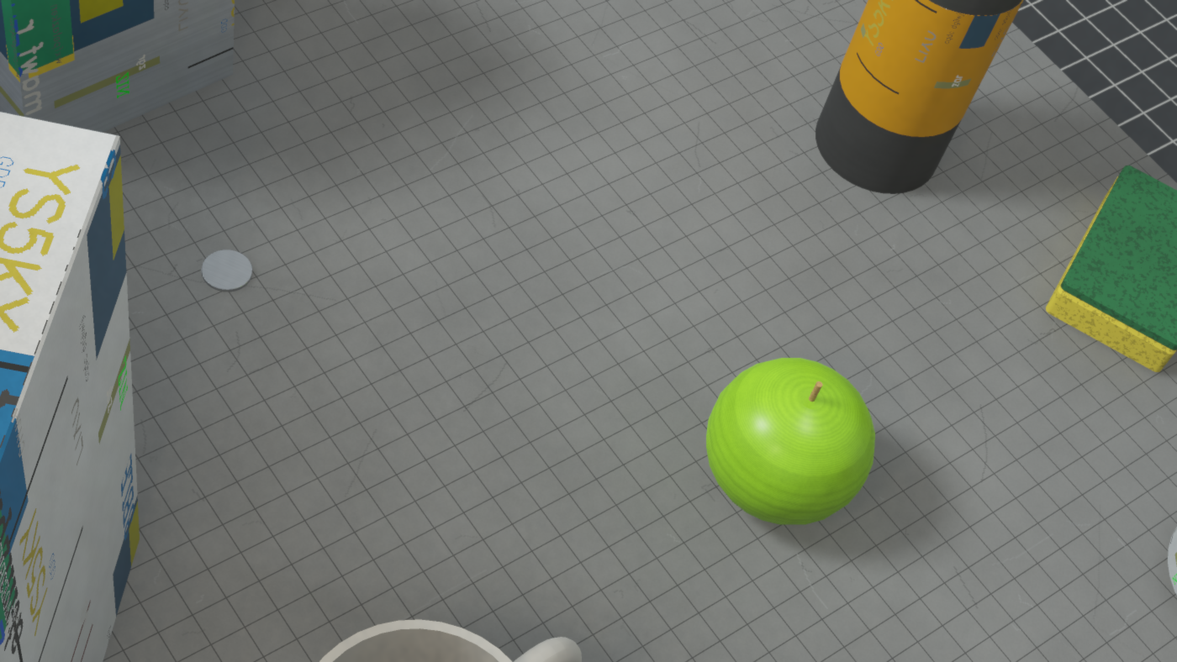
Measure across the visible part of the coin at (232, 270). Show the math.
Physical span ≈ 2.0 cm
Edge pixels: (202, 270), (251, 270)
Span in the image = 251 - 202 = 49 px
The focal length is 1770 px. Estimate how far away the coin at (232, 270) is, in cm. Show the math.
Distance = focal length * physical span / span in the image = 1770 * 2.0 / 49 = 72.2 cm
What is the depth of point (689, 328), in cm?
75.5
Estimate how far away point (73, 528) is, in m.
0.518
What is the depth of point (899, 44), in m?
0.752
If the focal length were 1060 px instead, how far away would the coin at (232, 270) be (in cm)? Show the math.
Distance = focal length * physical span / span in the image = 1060 * 2.0 / 49 = 43.3 cm
